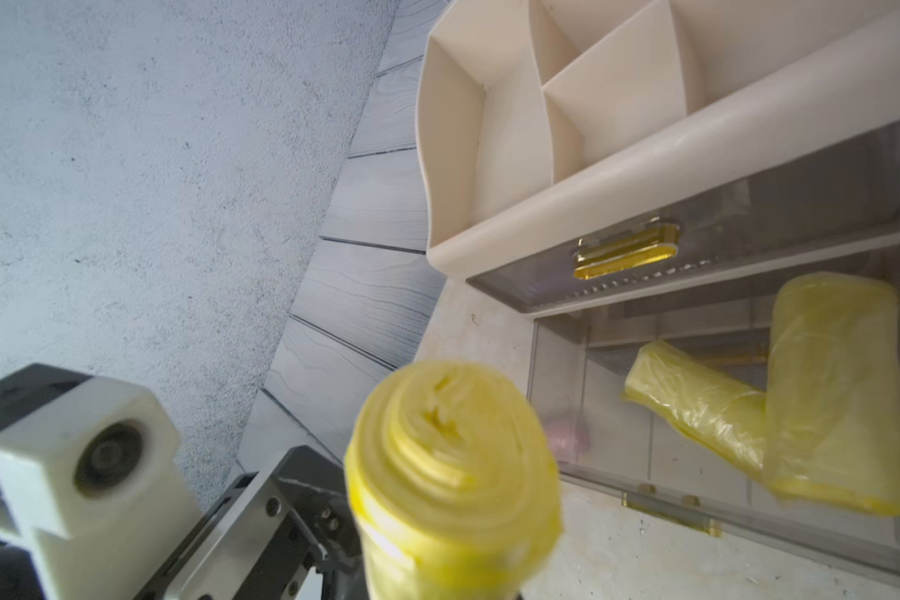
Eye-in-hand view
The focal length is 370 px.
If the robot grabbed the flatter yellow roll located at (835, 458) when it meant to grab the glossy gold handle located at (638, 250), did it err to the left or right? Right.
Someone faces the lens and wants the flatter yellow roll. Starting from the glossy gold handle, which way should they reach, their right or left? Left.
In image coordinates where y increases downward, which object has the bigger y value: the flatter yellow roll or the glossy gold handle? The flatter yellow roll.
